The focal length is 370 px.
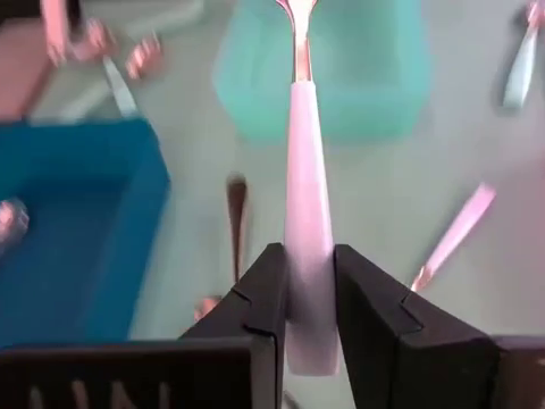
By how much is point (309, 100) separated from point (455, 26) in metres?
0.431

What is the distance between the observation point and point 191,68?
46.6 centimetres

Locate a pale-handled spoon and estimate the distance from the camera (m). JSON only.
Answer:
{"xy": [305, 206], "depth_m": 0.103}

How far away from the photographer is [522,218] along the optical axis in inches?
11.37

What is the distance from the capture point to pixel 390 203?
0.315 meters

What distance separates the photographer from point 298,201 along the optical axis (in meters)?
0.104

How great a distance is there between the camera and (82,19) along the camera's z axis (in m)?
0.578

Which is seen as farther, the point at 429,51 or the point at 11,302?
the point at 429,51

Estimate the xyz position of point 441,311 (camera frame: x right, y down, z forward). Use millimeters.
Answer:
(31, 20, 66)

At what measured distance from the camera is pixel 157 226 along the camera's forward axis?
32.9 cm

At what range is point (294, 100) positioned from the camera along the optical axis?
0.378ft

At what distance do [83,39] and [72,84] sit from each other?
97mm

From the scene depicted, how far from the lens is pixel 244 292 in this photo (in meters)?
0.074

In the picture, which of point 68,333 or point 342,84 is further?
point 342,84

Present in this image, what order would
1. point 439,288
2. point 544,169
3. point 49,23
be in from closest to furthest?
point 439,288 < point 544,169 < point 49,23

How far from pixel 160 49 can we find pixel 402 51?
0.312m

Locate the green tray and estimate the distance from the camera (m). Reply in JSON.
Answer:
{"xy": [376, 80], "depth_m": 0.403}

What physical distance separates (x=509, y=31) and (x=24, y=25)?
2.320ft

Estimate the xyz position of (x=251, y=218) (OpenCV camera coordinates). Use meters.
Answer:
(-0.018, 0.013, 0.328)
